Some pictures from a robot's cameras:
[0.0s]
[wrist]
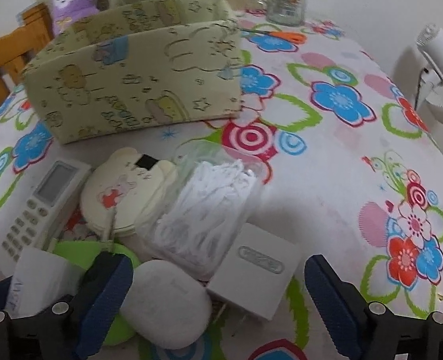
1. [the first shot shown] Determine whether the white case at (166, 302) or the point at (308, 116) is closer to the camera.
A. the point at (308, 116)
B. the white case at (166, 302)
B. the white case at (166, 302)
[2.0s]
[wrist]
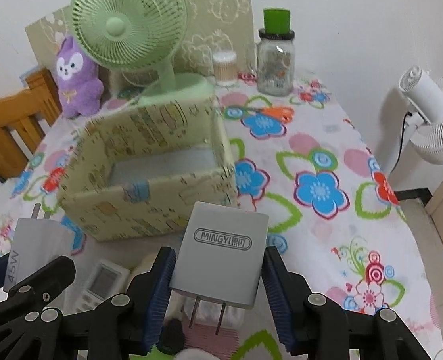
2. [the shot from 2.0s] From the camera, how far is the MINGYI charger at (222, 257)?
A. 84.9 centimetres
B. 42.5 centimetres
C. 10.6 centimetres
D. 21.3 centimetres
C. 10.6 centimetres
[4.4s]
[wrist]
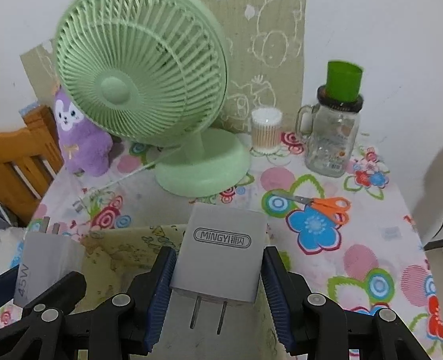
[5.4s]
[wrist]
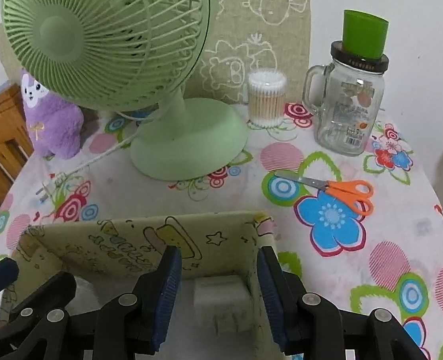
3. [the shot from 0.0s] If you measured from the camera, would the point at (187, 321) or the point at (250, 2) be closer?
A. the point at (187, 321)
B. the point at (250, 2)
A. the point at (187, 321)
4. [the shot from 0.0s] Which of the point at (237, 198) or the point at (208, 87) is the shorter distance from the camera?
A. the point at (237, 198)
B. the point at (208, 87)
A. the point at (237, 198)
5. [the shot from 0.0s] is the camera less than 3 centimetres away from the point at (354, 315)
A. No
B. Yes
A. No
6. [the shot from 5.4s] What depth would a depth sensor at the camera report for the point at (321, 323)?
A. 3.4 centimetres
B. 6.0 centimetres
B. 6.0 centimetres
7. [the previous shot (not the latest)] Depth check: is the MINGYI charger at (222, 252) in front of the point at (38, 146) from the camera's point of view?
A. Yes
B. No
A. Yes
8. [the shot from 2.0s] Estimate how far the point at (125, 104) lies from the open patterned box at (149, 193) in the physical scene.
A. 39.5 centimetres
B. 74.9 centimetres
A. 39.5 centimetres
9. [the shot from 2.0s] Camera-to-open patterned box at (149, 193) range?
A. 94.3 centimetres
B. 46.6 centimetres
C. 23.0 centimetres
C. 23.0 centimetres
